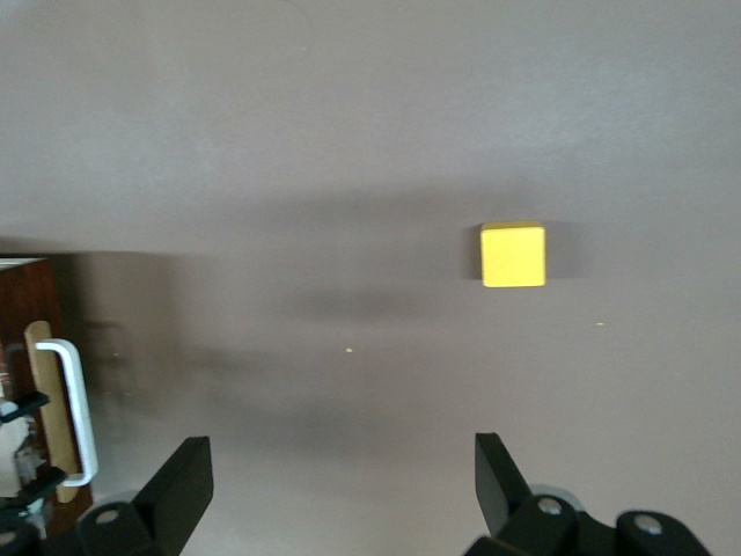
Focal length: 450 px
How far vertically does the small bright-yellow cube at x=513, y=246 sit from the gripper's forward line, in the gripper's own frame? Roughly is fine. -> Up: 63 mm.
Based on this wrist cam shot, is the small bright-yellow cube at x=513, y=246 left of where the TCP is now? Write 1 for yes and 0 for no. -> 0
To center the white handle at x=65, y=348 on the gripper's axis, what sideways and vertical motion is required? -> Left: 299 mm, down: 43 mm.
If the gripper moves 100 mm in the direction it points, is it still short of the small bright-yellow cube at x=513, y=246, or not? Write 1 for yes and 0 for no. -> 1
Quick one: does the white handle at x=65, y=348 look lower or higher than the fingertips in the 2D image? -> Higher.
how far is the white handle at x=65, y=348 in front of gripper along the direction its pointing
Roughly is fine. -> About 287 mm.
